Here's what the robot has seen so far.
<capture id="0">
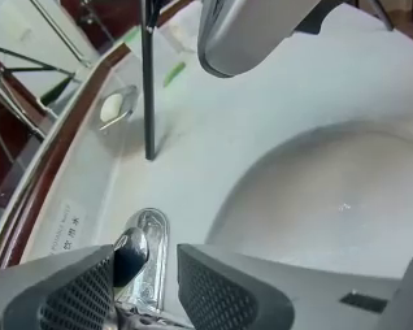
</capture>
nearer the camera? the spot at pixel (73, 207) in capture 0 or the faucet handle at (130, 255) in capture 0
the faucet handle at (130, 255) in capture 0

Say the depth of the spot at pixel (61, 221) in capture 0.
about 19.9 centimetres

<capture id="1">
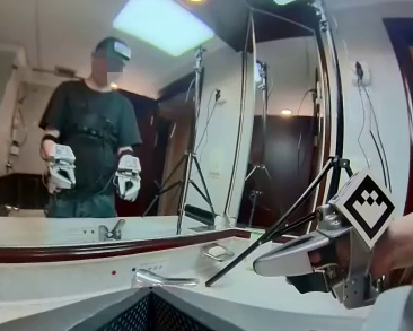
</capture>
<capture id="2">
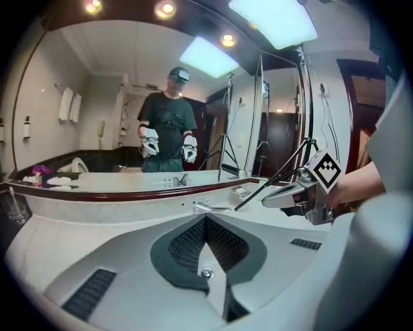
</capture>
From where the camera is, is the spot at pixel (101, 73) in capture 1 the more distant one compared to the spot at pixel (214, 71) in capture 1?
no

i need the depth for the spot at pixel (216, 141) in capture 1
about 117.6 centimetres

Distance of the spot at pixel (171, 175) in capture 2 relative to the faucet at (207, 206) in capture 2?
about 65.2 centimetres

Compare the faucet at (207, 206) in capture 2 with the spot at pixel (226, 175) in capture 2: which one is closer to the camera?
the faucet at (207, 206) in capture 2

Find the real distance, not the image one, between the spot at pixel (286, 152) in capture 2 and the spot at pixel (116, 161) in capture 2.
about 249.3 centimetres

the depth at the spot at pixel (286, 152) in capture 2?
about 70.5 centimetres

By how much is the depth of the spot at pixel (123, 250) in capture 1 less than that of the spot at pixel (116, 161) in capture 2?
114.2 centimetres

